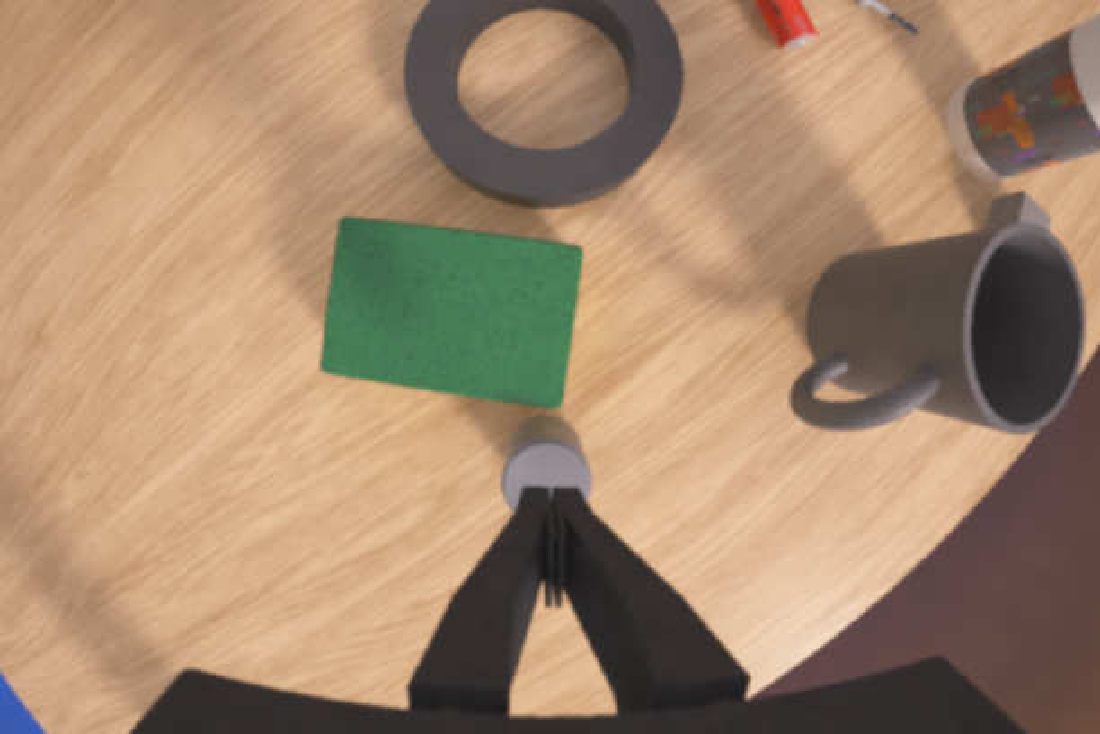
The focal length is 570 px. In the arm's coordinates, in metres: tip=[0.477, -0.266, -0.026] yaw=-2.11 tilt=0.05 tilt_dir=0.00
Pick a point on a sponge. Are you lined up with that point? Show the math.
Sponge: at (452, 310)
Where the gripper would land: (546, 478)
Error right in the picture ~ -0.036 m
Error up in the picture ~ 0.056 m
Picture right, in the arm's axes = (cos(yaw), sin(yaw)) = (cos(-2.11), sin(-2.11)) = (-0.513, -0.858)
Picture up, in the arm's axes = (-sin(yaw), cos(yaw)) = (0.858, -0.513)
Move = error right * picture right + error up * picture up = -0.036 * (-0.513, -0.858) + 0.056 * (0.858, -0.513) = (0.067, 0.002) m
Goal = tip + move = (0.477, -0.266) + (0.067, 0.002) = (0.544, -0.264) m
Distance to move = sqrt(0.067**2 + 0.002**2) = 0.067 m
Lined up (within 0.02 m)? 0.067 >= 0.02, so no
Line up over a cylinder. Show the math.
Cylinder: at (543, 457)
Where the gripper would land: (546, 478)
Error right in the picture ~ -0.002 m
Error up in the picture ~ 0.007 m
Picture right, in the arm's axes = (cos(yaw), sin(yaw)) = (cos(-2.11), sin(-2.11)) = (-0.513, -0.858)
Picture up, in the arm's axes = (-sin(yaw), cos(yaw)) = (0.858, -0.513)
Move = error right * picture right + error up * picture up = -0.002 * (-0.513, -0.858) + 0.007 * (0.858, -0.513) = (0.007, -0.002) m
Goal = tip + move = (0.477, -0.266) + (0.007, -0.002) = (0.484, -0.268) m
Distance to move = sqrt(0.007**2 + (-0.002)**2) = 0.007 m
Already lined up (within 0.02 m)? 0.007 < 0.02, so yes
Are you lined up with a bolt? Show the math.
Bolt: at (883, 11)
Where the gripper would land: (546, 478)
Error right in the picture ~ 0.172 m
Error up in the picture ~ 0.217 m
Picture right, in the arm's axes = (cos(yaw), sin(yaw)) = (cos(-2.11), sin(-2.11)) = (-0.513, -0.858)
Picture up, in the arm's axes = (-sin(yaw), cos(yaw)) = (0.858, -0.513)
Move = error right * picture right + error up * picture up = 0.172 * (-0.513, -0.858) + 0.217 * (0.858, -0.513) = (0.098, -0.259) m
Goal = tip + move = (0.477, -0.266) + (0.098, -0.259) = (0.575, -0.525) m
Distance to move = sqrt(0.098**2 + (-0.259)**2) = 0.277 m
Lined up (within 0.02 m)? 0.277 >= 0.02, so no
